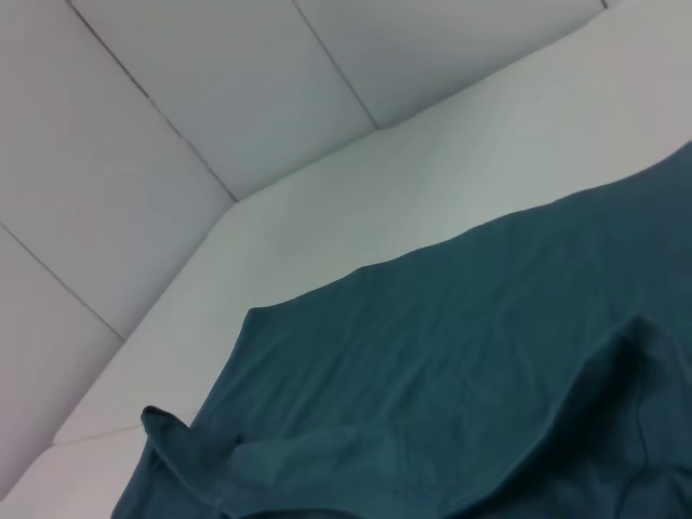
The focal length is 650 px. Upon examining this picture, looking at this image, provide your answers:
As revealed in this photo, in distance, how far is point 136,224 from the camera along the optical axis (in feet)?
3.87

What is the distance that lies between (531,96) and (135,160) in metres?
0.73

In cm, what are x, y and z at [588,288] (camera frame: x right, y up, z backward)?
(17.1, -1.8, -47.7)

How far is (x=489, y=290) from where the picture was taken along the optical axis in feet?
1.81

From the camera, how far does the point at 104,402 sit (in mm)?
924

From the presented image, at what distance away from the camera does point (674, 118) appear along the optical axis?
581 mm

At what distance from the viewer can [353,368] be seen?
59.1 centimetres

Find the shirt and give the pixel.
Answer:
(454, 378)

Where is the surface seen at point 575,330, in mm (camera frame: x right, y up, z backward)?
(153, -46, -451)

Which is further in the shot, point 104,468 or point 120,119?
point 120,119

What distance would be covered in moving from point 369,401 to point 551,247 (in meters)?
0.20

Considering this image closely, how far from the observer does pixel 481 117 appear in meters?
0.86

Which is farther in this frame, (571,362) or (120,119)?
(120,119)

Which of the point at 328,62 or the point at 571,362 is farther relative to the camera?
the point at 328,62

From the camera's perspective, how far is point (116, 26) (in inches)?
45.80

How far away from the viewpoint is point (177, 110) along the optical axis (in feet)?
4.06

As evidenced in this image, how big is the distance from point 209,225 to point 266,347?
618 mm

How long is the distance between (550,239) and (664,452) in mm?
245
